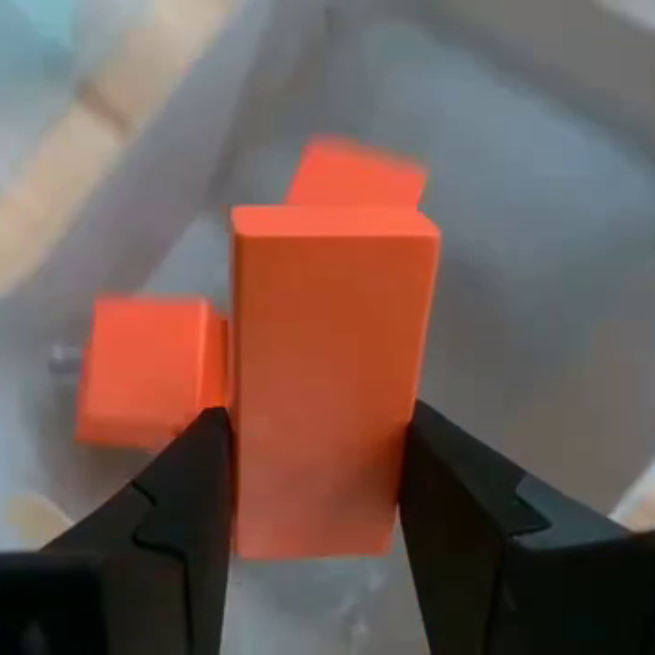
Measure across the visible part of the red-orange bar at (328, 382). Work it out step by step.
Real size ≈ 2.7 cm
Endpoints: (234, 381), (416, 384)
Size in pixels = √((416 − 234)² + (384 − 381)²) = 182 px
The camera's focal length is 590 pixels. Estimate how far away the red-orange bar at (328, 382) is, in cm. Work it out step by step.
Depth = focal length × real size / size in pixels = 590 × 2.7 / 182 = 8.8 cm
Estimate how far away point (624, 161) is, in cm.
18.5
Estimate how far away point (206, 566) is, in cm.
7.2
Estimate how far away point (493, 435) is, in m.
0.183
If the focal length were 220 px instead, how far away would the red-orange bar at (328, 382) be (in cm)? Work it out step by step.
Depth = focal length × real size / size in pixels = 220 × 2.7 / 182 = 3.3 cm
